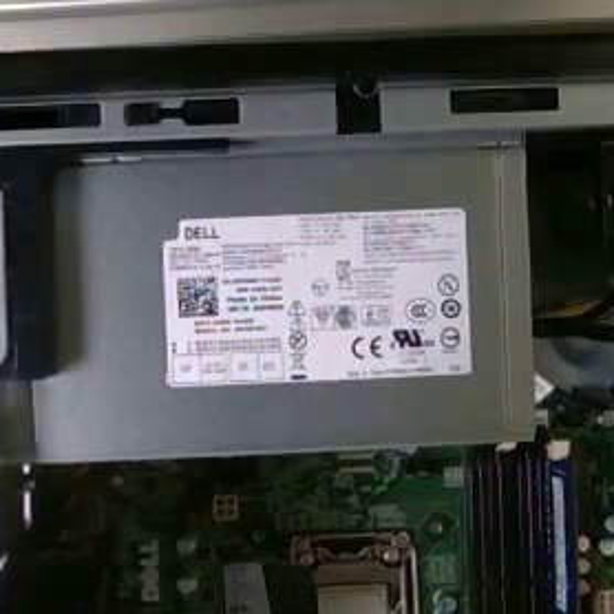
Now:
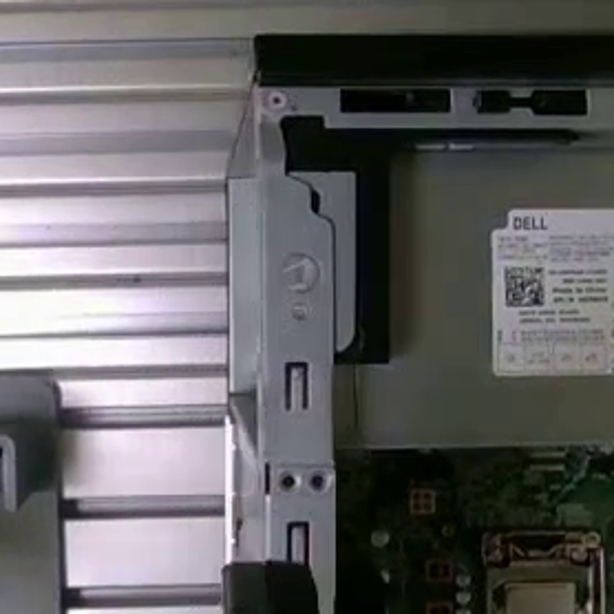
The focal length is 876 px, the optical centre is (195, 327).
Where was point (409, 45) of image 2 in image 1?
[55, 61]
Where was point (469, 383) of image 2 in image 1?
[147, 394]
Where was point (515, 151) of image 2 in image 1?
[183, 161]
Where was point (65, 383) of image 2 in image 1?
out of view
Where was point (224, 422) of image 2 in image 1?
hidden
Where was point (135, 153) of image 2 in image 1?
out of view
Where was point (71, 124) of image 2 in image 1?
out of view
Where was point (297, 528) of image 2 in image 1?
out of view
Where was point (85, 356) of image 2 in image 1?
out of view
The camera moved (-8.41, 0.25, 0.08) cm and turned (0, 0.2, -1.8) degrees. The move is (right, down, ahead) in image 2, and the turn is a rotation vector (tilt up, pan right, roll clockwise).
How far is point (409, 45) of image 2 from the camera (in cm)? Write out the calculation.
Match in image 1: (55, 61)
Lens distortion: small
Corrected for the turn = (55, 61) rotated by (0, -0.2, 1.8) degrees = (60, 57)
Parallax in x = 60 − 409 = -349 px
Pixels from centre = 60 − 195 = -135 px
Depth = (focal length × move right − pixels from centre × move ahead) / parallax = (876 × (-8.41) − (-135) × 0.08) / (-349) = (-7367.16 − (-10.8)) / (-349) = -7356.36 / (-349) = 21.1 cm
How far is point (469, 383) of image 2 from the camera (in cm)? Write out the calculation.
Match in image 1: (147, 394)
Lens distortion: small
Corrected for the turn = (147, 394) rotated by (0, -0.2, 1.8) degrees = (142, 392)
Parallax in x = 142 − 469 = -327 px
Pixels from centre = 142 − 195 = -53 px
Depth = (focal length × move right − pixels from centre × move ahead) / parallax = (876 × (-8.41) − (-53) × 0.08) / (-327) = (-7367.16 − (-4.24)) / (-327) = -7362.92 / (-327) = 22.5 cm
